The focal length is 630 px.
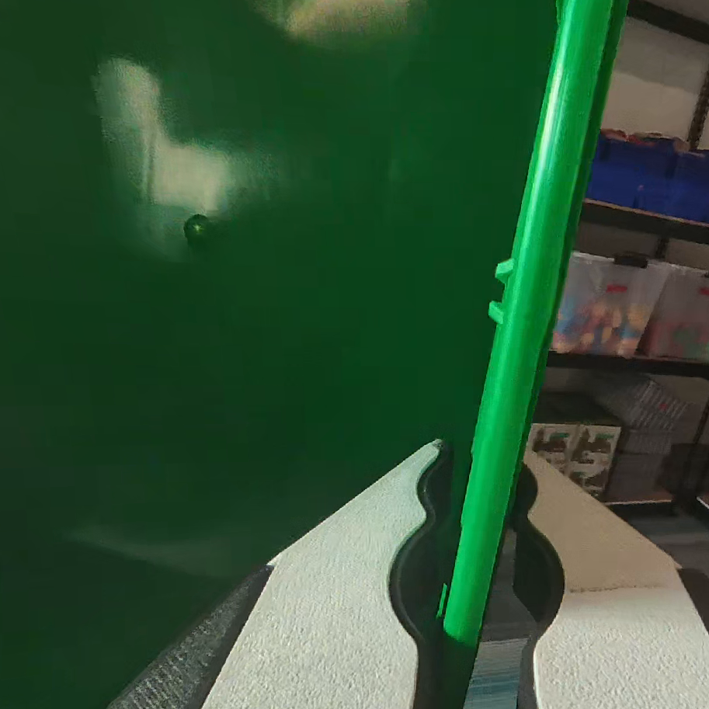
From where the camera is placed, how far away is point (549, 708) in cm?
6.2

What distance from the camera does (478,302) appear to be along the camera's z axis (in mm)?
166

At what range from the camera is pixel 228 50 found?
0.596 ft

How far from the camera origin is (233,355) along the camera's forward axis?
0.186m

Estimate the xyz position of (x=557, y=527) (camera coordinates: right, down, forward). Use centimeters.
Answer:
(3.4, 2.9, 9.5)

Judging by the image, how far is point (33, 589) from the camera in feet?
0.645

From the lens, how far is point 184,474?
19.1 cm

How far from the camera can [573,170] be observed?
0.082 metres

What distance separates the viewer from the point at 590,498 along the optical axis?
0.102 m

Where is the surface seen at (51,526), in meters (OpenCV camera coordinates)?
(-0.086, 0.054, 0.198)

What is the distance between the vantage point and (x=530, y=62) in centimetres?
16.1
